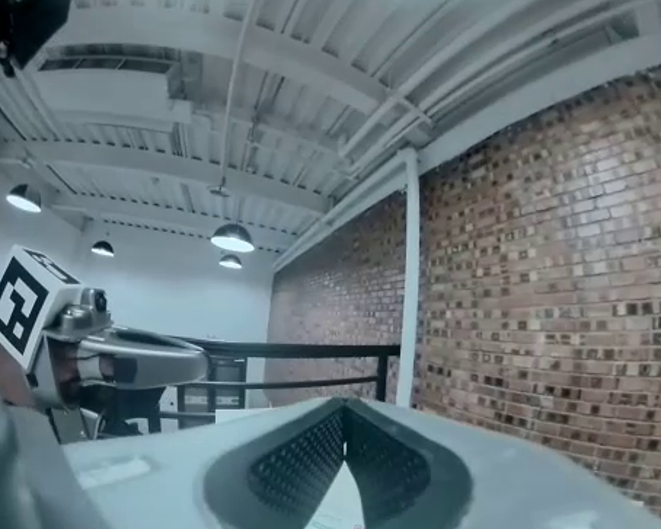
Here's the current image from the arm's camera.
* **depth at point <254, 127>:** 190 cm
* **distance from camera to point <354, 270>:** 243 cm
* **point <240, 314> distance to camera:** 576 cm
* **proximity winner point <165, 187> vs point <350, 351>:** Point <350, 351>
* **farthest of point <360, 290> and point <430, 134>:** Point <360, 290>
